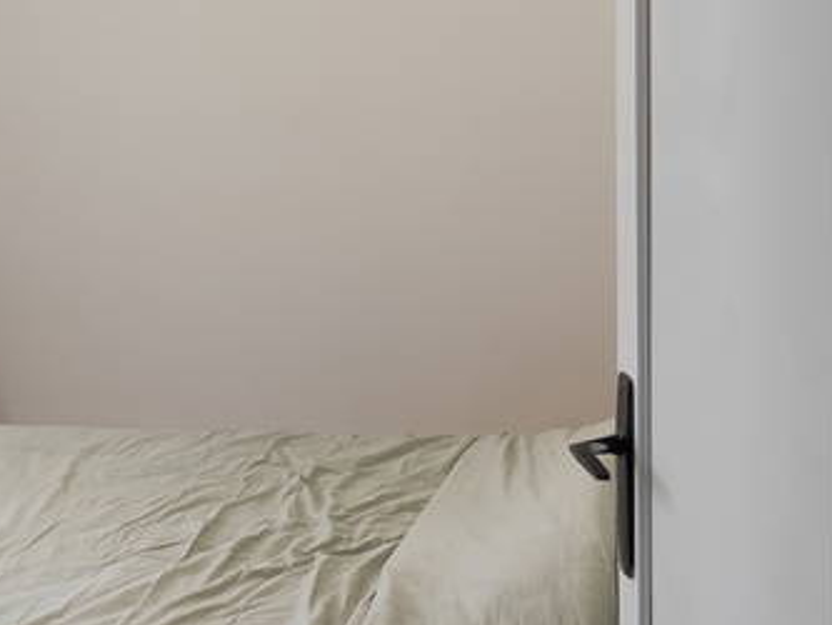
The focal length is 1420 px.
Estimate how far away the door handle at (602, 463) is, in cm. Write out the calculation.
Endpoints: (621, 372), (625, 578)
True size ≈ 22.0 cm
Apparent size = sqrt((625 - 621)^2 + (578 - 372)^2) = 206 px
Depth = focal length * true size / apparent size = 1420 * 22.0 / 206 = 151.7 cm
